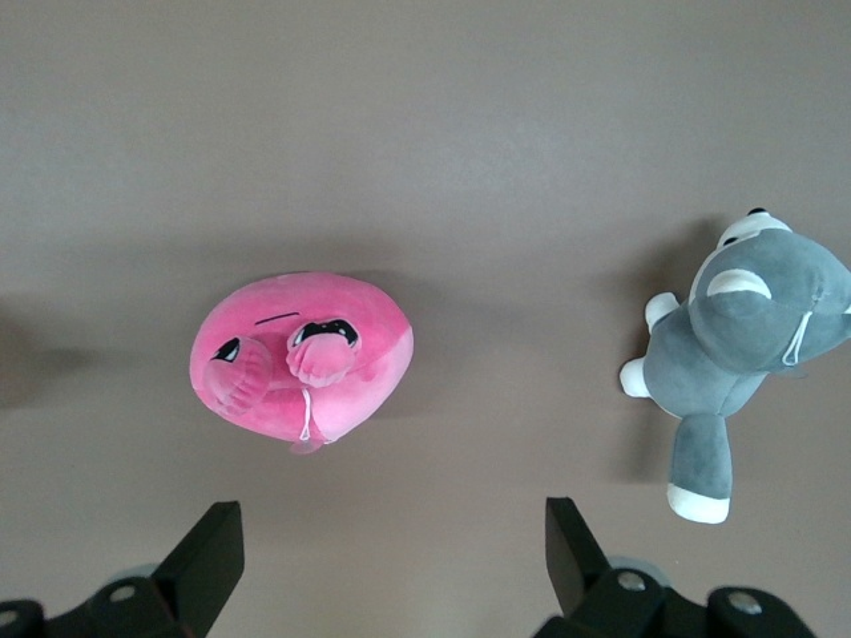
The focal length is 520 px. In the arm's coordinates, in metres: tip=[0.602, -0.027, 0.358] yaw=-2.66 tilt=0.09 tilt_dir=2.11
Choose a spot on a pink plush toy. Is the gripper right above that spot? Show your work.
Pink plush toy: pixel (299, 355)
Going straight down, the gripper lands at: (411, 305)
Gap right in the picture ≈ -0.070 m
Gap up in the picture ≈ 0.002 m
Picture right, in the arm's axes = (cos(yaw), sin(yaw)) = (cos(-2.66), sin(-2.66)) = (-0.886, -0.463)
Picture up, in the arm's axes = (-sin(yaw), cos(yaw)) = (0.463, -0.886)
Move = gap right × picture right + gap up × picture up = -0.070 × (-0.886, -0.463) + 0.002 × (0.463, -0.886) = (0.063, 0.031) m
Goal = tip + move = (0.602, -0.027) + (0.063, 0.031) = (0.665, 0.004) m
Distance to move = √(0.063² + 0.031²) = 0.070 m
Lined up (within 0.02 m)? 0.070 ≥ 0.02, so no
